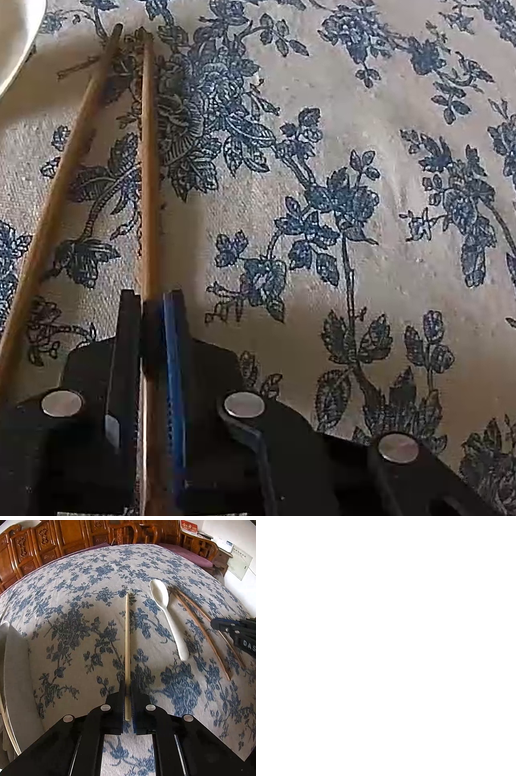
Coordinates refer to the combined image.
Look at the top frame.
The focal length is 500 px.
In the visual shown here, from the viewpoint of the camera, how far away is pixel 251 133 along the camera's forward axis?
0.162m

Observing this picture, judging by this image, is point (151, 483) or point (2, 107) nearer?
point (151, 483)

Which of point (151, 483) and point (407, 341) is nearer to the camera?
point (151, 483)

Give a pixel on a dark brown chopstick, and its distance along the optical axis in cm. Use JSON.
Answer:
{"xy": [146, 159], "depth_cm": 14.8}

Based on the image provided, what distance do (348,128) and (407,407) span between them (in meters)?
0.097

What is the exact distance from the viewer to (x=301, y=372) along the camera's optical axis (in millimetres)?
133

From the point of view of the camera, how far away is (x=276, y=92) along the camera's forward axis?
0.173 meters

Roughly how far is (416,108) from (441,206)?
0.044m

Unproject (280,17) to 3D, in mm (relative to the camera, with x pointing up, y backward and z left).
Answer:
(100, -192, -13)

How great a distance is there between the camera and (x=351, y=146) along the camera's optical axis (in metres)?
0.168

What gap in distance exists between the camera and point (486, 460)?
5.15 inches

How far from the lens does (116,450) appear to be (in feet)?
0.246

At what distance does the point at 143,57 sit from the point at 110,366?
0.120 metres

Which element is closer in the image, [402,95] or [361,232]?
[361,232]

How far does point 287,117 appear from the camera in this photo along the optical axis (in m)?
0.169

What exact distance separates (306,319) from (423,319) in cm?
3.8

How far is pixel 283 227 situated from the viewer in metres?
0.150

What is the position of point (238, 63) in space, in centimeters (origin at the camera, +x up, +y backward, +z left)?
(7.3, -17.6, 0.6)
